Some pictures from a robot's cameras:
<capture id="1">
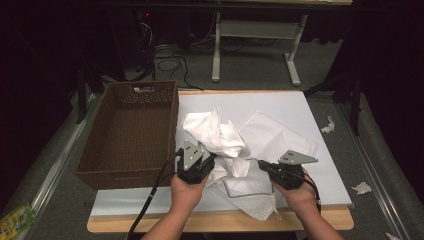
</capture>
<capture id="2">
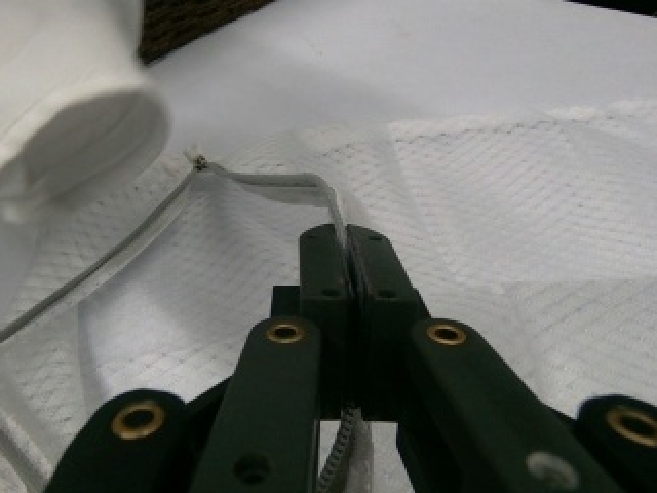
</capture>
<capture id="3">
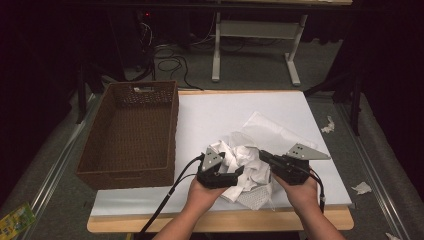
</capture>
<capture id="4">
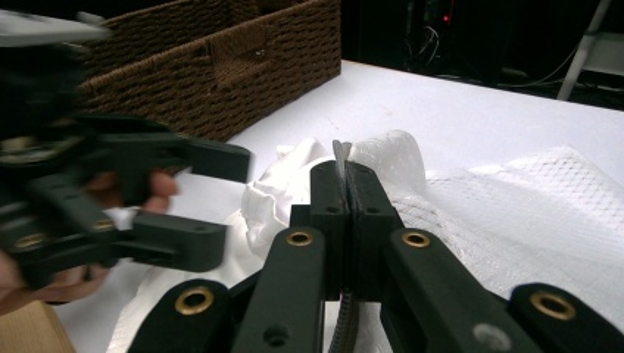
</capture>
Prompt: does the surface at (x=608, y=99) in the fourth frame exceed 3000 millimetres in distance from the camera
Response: no

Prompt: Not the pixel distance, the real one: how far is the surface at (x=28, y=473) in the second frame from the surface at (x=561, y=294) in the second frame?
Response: about 210 millimetres

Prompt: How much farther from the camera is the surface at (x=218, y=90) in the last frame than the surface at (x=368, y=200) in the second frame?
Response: 124 millimetres

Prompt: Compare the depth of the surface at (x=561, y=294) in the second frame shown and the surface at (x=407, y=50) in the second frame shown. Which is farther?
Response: the surface at (x=407, y=50) in the second frame shown

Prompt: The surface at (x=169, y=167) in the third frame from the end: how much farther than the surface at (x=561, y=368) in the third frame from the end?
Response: about 84 millimetres

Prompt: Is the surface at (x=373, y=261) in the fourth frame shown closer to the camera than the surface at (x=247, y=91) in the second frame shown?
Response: yes

